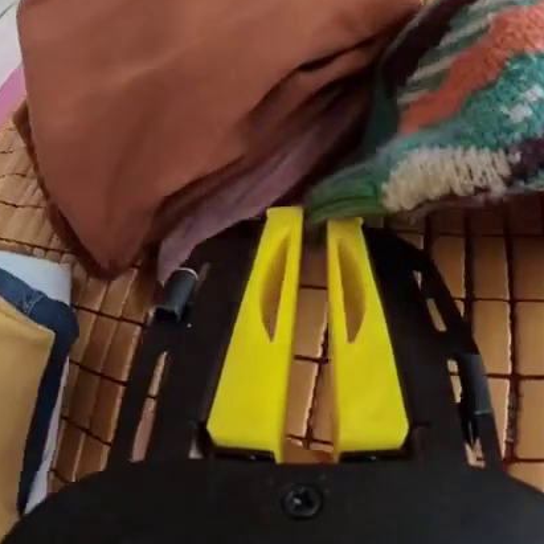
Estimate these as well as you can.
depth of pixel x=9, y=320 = 192 mm
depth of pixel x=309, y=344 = 213 mm
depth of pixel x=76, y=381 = 266 mm
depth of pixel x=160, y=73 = 185 mm
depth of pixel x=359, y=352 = 79 mm
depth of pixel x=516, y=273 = 188 mm
